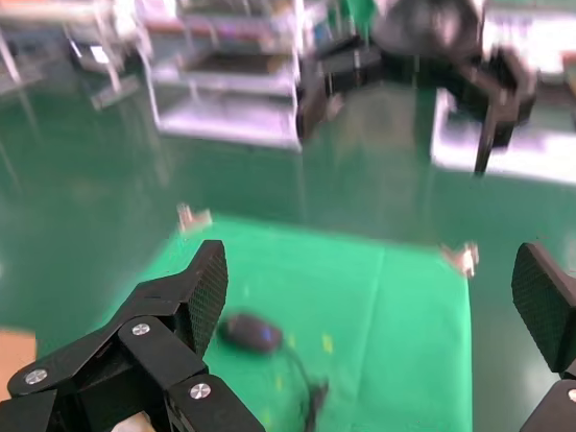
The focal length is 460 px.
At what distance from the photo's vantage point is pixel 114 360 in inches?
4.21

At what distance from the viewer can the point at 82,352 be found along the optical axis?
0.344 ft

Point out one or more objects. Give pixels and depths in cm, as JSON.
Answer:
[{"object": "mouse", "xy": [250, 333], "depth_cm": 63.7}]

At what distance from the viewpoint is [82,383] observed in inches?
3.90

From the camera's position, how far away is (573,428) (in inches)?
2.83

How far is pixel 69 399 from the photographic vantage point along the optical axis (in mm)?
96

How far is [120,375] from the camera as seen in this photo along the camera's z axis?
0.10 meters
